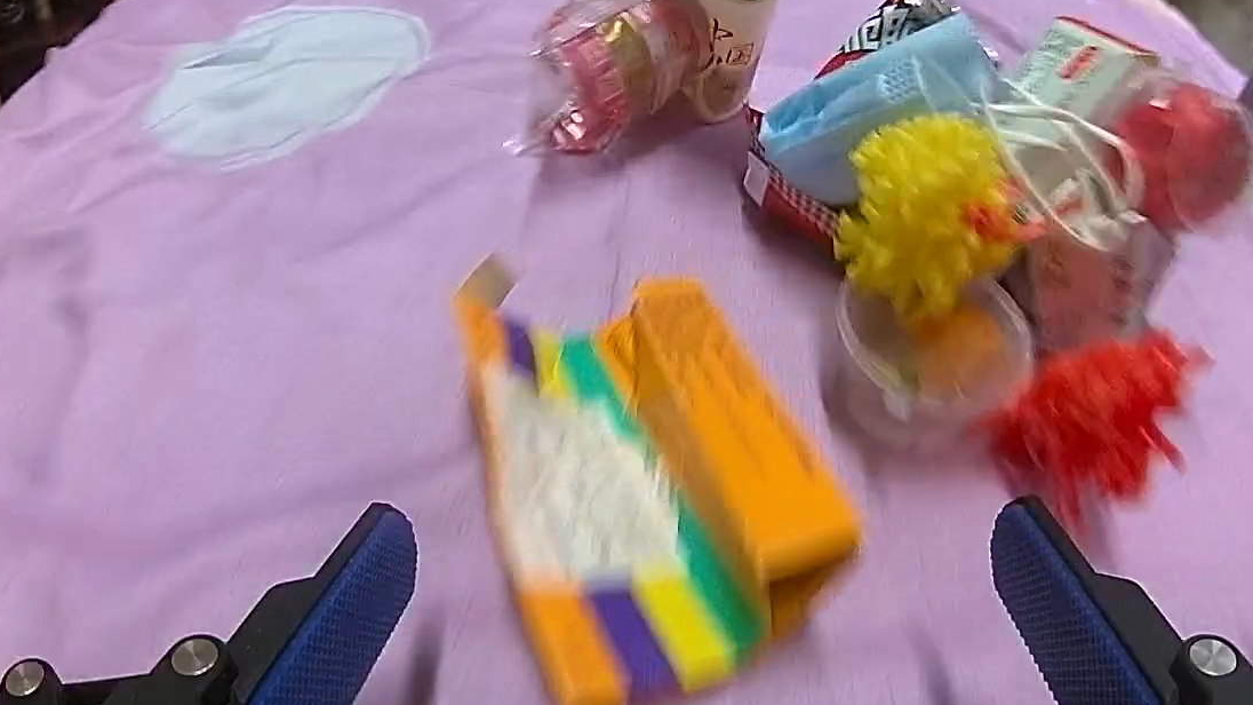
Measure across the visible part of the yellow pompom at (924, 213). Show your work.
Actual span ~ 4.6 cm
Endpoints: (885, 125), (962, 296)
Span in pixels = sqrt((962 - 885)**2 + (296 - 125)**2) = 188 px
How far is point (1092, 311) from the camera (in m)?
0.191
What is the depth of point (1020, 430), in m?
0.166
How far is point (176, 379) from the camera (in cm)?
16.6
